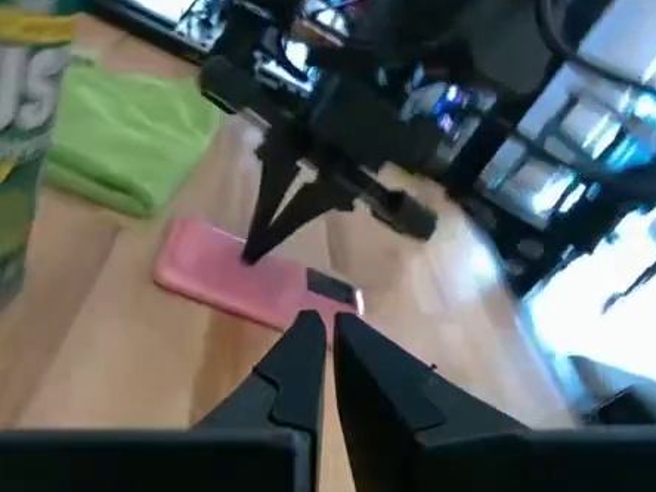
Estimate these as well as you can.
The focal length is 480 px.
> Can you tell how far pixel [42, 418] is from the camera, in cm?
18.7 cm.
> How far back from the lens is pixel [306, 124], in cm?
30.3 cm.
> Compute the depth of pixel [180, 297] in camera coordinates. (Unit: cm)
28.1 cm.
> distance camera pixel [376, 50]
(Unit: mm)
295 mm.
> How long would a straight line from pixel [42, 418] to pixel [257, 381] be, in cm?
16.8 cm.
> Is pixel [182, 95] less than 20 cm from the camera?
Nope.
